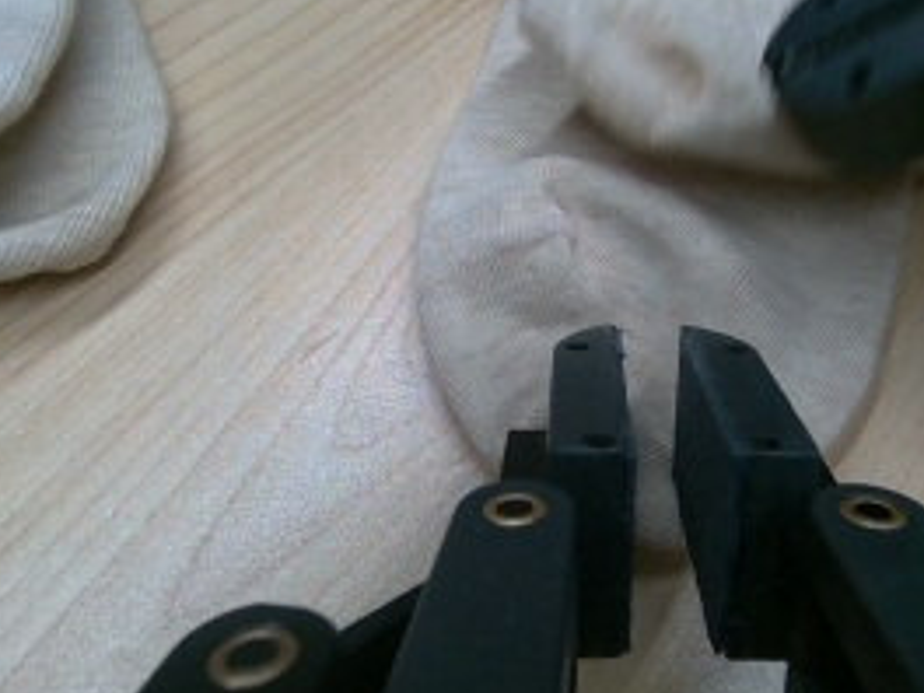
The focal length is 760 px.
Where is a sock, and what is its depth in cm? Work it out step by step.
Pixel: (621, 211)
Edge pixels: (433, 185), (886, 306)
Span in pixels = sqrt((886 - 433)**2 + (306 - 185)**2) = 469 px
Physical span ~ 7.5 cm
Distance = focal length * physical span / span in pixels = 760 * 7.5 / 469 = 12.2 cm
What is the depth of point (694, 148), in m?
0.111
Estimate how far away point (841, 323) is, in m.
0.111
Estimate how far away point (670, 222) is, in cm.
11.6
